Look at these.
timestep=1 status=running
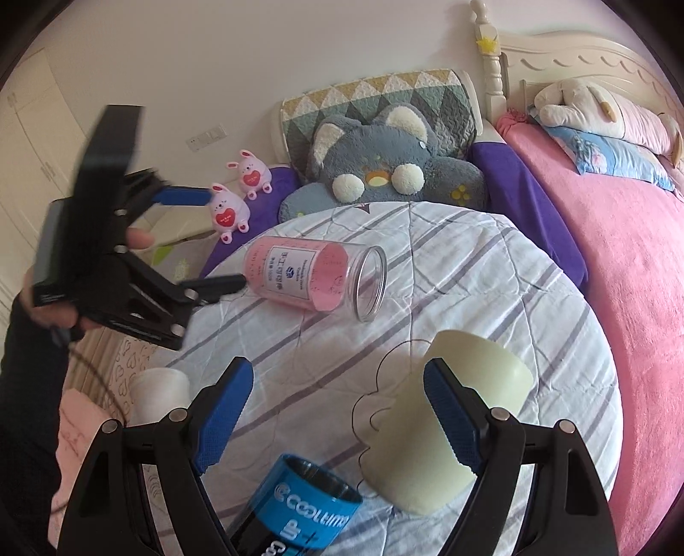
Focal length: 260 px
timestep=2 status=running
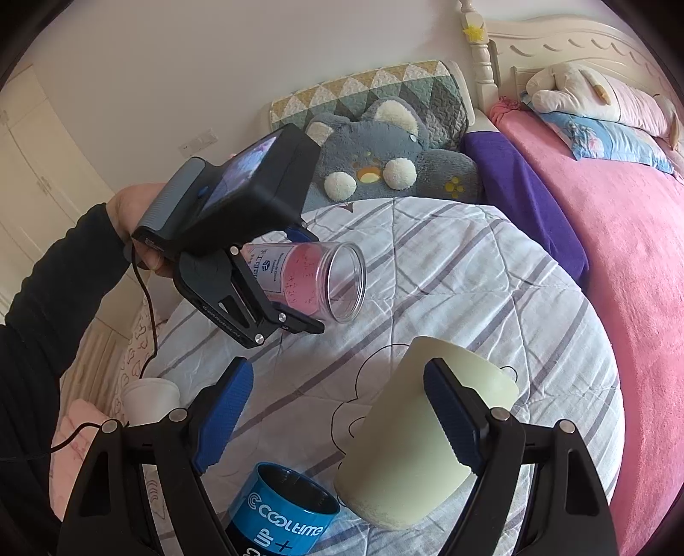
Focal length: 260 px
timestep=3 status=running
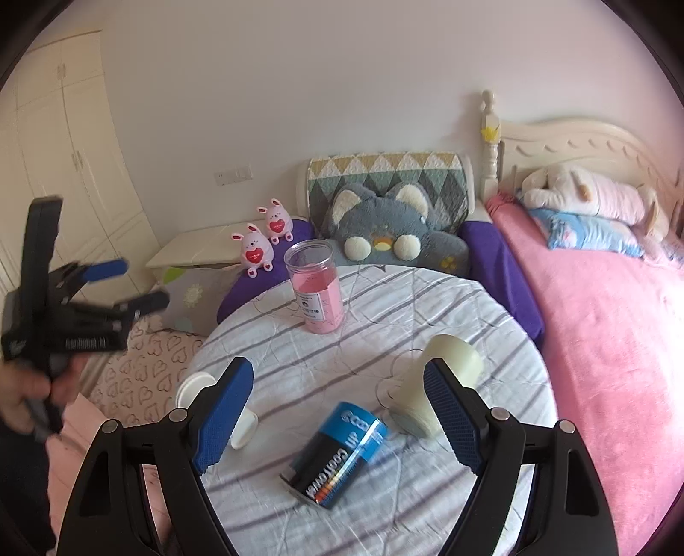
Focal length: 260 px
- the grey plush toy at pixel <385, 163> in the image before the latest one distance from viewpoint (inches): 26.2
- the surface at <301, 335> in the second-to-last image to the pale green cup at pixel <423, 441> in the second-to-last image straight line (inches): 6.3
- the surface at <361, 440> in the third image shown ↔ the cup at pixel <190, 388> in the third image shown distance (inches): 8.3
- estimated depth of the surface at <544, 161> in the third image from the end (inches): 20.1
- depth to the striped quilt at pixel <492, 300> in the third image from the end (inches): 8.2
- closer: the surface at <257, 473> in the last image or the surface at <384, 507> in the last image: surface at <384, 507> in the last image
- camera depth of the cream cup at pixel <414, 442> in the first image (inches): 4.6
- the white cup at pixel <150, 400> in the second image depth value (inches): 7.6
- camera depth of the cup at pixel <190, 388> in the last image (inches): 10.7
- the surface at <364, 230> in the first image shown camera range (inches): 12.4
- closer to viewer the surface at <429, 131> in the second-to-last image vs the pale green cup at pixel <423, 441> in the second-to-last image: pale green cup at pixel <423, 441> in the second-to-last image
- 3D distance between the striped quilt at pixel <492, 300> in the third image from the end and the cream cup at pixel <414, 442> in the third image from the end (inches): 6.0
